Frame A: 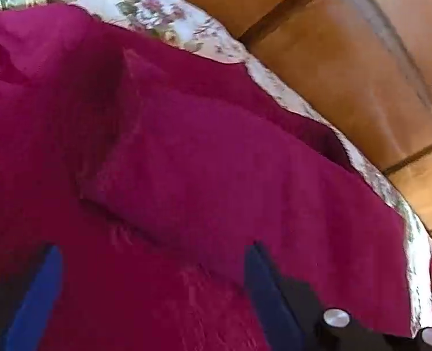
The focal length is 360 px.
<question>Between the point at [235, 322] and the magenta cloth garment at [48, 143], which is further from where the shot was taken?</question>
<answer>point at [235, 322]</answer>
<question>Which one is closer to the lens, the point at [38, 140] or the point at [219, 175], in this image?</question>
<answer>point at [38, 140]</answer>
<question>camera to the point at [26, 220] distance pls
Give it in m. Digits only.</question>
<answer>0.119</answer>
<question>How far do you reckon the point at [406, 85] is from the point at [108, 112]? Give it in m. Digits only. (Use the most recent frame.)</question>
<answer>0.423</answer>
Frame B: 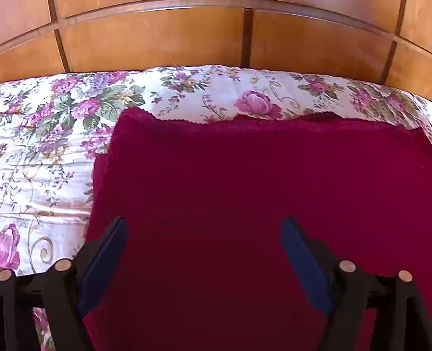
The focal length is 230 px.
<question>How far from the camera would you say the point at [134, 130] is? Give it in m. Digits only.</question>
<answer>0.199</answer>
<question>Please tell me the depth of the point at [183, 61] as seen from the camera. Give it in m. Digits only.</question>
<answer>0.412</answer>
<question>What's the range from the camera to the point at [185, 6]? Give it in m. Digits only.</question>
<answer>0.327</answer>
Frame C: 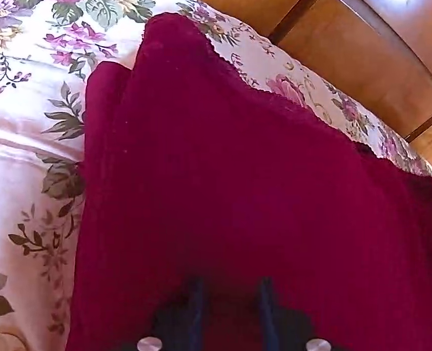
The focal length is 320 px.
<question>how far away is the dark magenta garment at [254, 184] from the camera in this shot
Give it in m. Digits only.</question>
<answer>0.155</answer>
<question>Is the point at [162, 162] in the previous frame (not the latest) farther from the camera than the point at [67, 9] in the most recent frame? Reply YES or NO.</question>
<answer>NO</answer>
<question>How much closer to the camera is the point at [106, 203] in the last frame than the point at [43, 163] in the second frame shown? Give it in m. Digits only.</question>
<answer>0.118</answer>
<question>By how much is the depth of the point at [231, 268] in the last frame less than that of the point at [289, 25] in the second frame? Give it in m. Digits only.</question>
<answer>0.233</answer>
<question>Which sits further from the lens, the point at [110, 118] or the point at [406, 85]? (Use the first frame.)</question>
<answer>point at [406, 85]</answer>
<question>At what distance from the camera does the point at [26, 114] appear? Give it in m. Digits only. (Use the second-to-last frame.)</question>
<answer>0.297</answer>
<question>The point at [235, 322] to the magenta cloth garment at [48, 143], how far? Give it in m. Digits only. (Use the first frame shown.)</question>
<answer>0.126</answer>
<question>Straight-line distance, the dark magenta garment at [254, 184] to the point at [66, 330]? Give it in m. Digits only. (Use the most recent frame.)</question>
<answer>0.109</answer>
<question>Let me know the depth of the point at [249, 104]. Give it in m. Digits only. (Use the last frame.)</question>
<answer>0.188</answer>
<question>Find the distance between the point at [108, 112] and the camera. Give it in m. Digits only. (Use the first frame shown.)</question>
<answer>0.164</answer>
